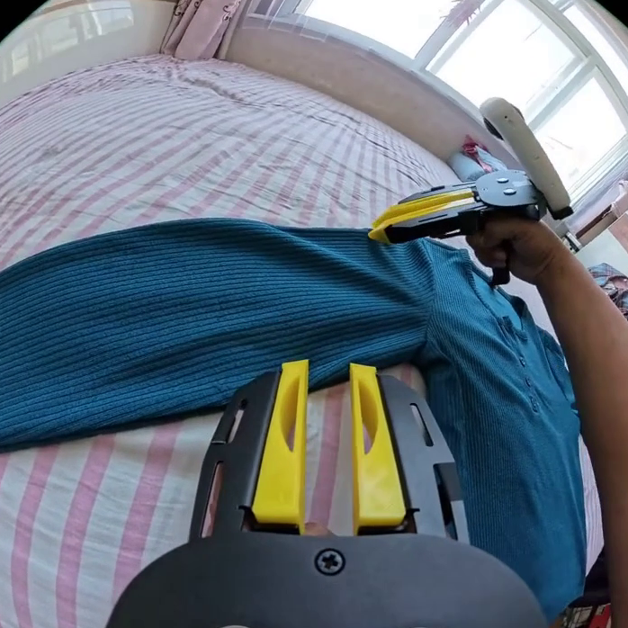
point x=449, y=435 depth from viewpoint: 9.1 inches
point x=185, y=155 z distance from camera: 14.7 inches
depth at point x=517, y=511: 8.5 inches
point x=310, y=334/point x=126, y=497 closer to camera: Point x=126, y=497
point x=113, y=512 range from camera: 4.1 inches
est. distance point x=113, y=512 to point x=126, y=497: 0.6 inches
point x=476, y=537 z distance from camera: 6.9 inches
